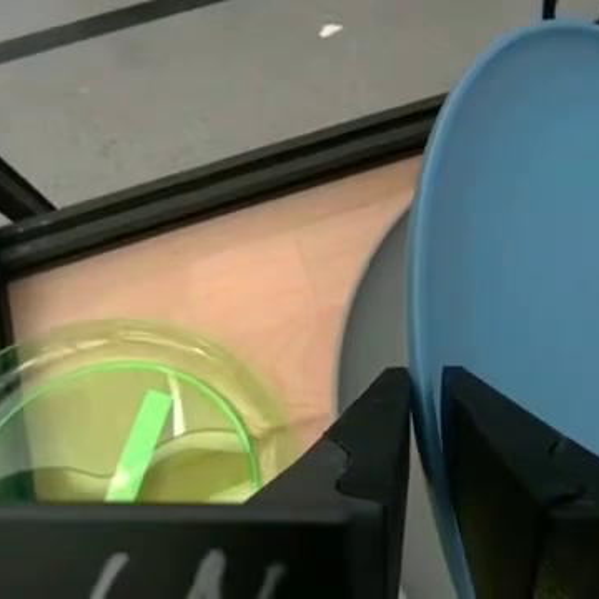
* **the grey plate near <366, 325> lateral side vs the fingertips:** left
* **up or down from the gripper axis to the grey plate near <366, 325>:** down
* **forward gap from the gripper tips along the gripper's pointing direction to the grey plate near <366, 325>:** 13.4 cm
